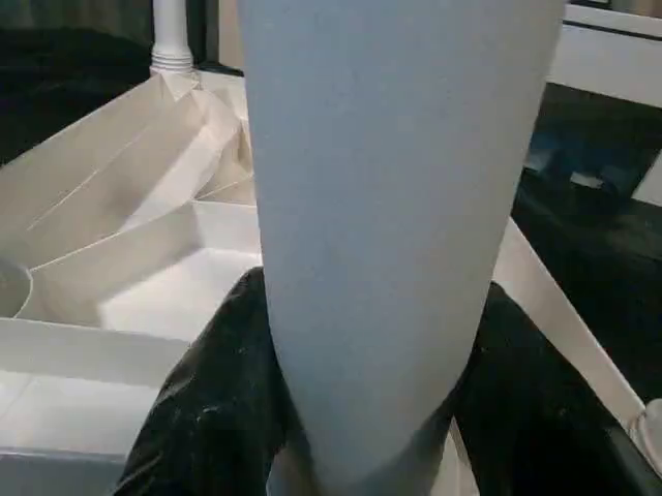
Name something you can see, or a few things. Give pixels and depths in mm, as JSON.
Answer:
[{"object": "thick leg", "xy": [393, 207], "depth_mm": 49}]

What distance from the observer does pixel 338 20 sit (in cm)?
4.0

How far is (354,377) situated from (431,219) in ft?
0.092

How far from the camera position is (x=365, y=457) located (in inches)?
2.88

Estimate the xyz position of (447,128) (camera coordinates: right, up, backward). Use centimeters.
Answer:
(1.3, 1.4, -4.5)

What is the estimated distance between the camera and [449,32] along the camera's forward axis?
1.59 inches

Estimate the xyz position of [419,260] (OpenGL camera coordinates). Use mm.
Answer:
(12, -1, -53)

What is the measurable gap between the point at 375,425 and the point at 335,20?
0.060 m

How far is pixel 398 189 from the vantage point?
0.157ft

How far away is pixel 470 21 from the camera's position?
0.132ft

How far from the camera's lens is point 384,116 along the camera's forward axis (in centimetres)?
4.4

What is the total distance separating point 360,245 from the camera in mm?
52

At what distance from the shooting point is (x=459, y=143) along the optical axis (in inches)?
1.83

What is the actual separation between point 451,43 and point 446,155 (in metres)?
0.012
